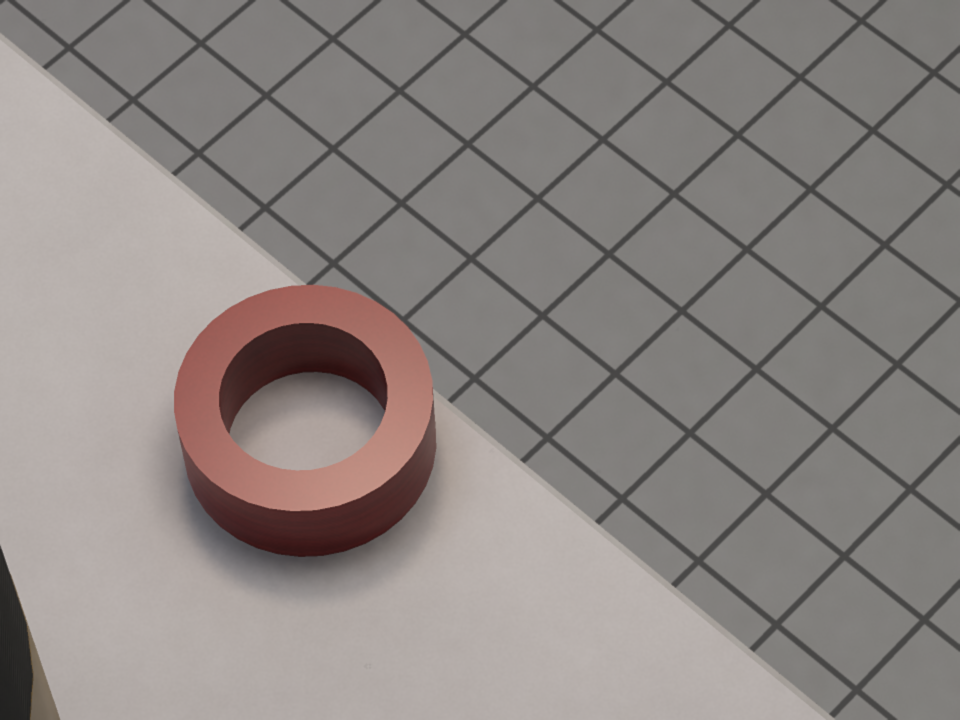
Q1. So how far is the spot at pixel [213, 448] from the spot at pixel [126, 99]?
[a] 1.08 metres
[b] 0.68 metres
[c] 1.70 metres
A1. [a] 1.08 metres

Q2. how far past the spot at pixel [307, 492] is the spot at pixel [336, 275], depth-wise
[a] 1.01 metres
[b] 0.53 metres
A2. [a] 1.01 metres

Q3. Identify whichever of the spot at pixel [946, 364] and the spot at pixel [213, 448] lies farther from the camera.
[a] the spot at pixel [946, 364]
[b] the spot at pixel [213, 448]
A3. [a] the spot at pixel [946, 364]

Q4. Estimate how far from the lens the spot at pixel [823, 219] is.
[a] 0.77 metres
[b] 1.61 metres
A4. [b] 1.61 metres

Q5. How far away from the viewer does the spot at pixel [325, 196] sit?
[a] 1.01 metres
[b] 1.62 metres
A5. [b] 1.62 metres

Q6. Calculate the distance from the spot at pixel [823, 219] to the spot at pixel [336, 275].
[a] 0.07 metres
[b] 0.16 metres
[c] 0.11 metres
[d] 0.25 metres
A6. [d] 0.25 metres

